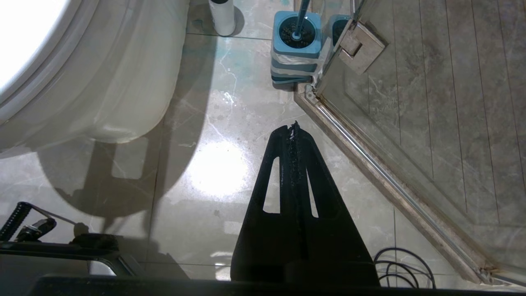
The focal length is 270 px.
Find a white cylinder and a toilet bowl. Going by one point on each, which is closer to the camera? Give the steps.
White cylinder: pixel (222, 16), depth ≈ 66.5 cm
Toilet bowl: pixel (102, 82), depth ≈ 37.0 cm
Compare the depths: 37.0 < 66.5
Closer: toilet bowl
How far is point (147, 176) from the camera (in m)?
0.64
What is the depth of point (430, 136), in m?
0.46
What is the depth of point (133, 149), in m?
0.65
